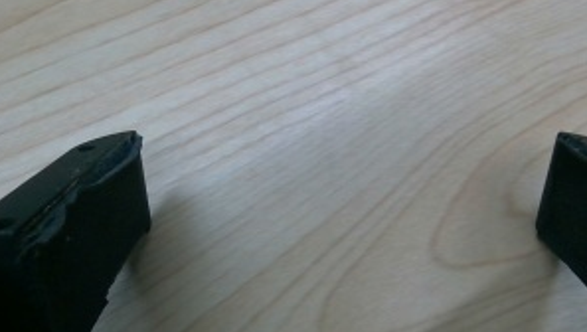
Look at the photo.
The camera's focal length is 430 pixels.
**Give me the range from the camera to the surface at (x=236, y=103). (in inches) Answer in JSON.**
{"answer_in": 4.5}

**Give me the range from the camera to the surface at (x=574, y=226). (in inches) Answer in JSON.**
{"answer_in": 3.1}

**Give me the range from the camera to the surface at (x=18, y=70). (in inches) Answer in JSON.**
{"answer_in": 4.6}

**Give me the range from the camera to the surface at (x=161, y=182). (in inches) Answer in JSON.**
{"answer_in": 4.2}

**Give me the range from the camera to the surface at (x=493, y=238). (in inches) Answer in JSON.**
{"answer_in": 3.8}

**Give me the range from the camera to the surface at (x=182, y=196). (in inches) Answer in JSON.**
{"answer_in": 4.1}

